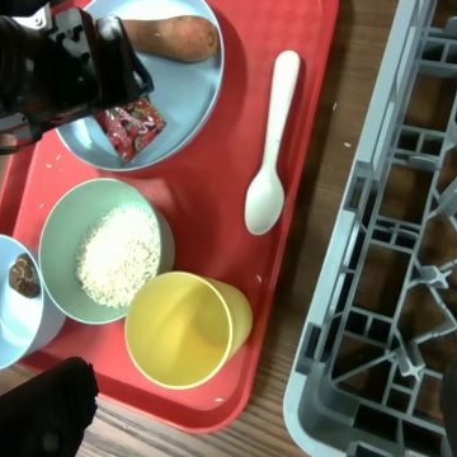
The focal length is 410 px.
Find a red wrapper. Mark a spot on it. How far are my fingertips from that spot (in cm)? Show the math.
Where the fingertips would meet: at (264, 378), depth ~ 9.5 cm
Red wrapper: at (132, 122), depth ~ 37.4 cm
Forward = object depth - fingertip depth = 37.4 - 9.5 = 27.9 cm
Right of the fingertips ~ -12.0 cm
Down from the fingertips ~ -13.0 cm
Straight-line distance = sqrt(forward**2 + right**2 + down**2) = sqrt(27.9**2 + (-12.0)**2 + (-13.0)**2) = 33.0 cm
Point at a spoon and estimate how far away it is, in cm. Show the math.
Location: (264, 192)
Edge pixels: (260, 233), (283, 52)
Apparent span = sqrt((283 - 260)**2 + (233 - 52)**2) = 182 px
Physical span ~ 15.5 cm
Distance = focal length * physical span / apparent span = 410 * 15.5 / 182 = 34.9 cm
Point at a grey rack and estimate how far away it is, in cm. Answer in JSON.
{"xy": [343, 420], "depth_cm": 26.1}
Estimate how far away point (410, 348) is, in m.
0.26
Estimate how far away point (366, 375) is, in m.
0.30
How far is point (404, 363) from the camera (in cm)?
23.2
